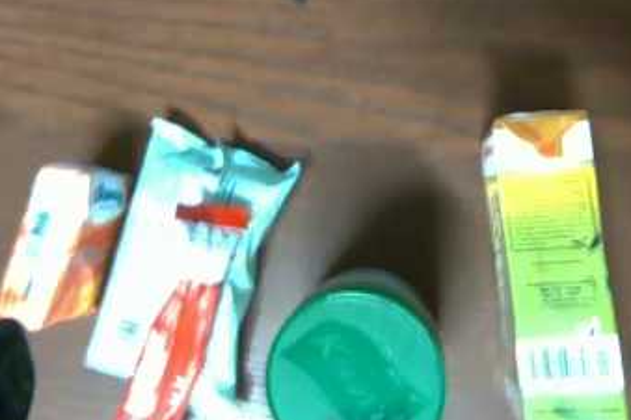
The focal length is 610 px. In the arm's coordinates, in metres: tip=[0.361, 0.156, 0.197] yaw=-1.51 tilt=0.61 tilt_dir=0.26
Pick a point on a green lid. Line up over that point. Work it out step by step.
Green lid: at (356, 380)
Spot straight below the gripper: (367, 296)
Offset right in the picture ≈ -0.005 m
Offset up in the picture ≈ -0.029 m
Picture right, in the arm's axes = (cos(yaw), sin(yaw)) = (cos(-1.51), sin(-1.51)) = (0.061, -0.998)
Picture up, in the arm's axes = (-sin(yaw), cos(yaw)) = (0.998, 0.061)
Move = offset right · picture right + offset up · picture up = -0.005 · (0.061, -0.998) + (-0.029) · (0.998, 0.061) = (-0.029, 0.003) m
Target = tip + move = (0.361, 0.156) + (-0.029, 0.003) = (0.332, 0.159) m
Distance to move = √((-0.029)² + 0.003²) = 0.029 m
Lined up already (within 0.02 m)? 0.029 ≥ 0.02, so no
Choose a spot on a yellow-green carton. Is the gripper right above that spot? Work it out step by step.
Yellow-green carton: at (548, 274)
Spot straight below the gripper: (367, 296)
Offset right in the picture ≈ 0.069 m
Offset up in the picture ≈ 0.007 m
Picture right, in the arm's axes = (cos(yaw), sin(yaw)) = (cos(-1.51), sin(-1.51)) = (0.061, -0.998)
Picture up, in the arm's axes = (-sin(yaw), cos(yaw)) = (0.998, 0.061)
Move = offset right · picture right + offset up · picture up = 0.069 · (0.061, -0.998) + 0.007 · (0.998, 0.061) = (0.011, -0.068) m
Target = tip + move = (0.361, 0.156) + (0.011, -0.068) = (0.372, 0.088) m
Distance to move = √(0.011² + (-0.068)²) = 0.069 m
Lined up (within 0.02 m)? 0.069 ≥ 0.02, so no
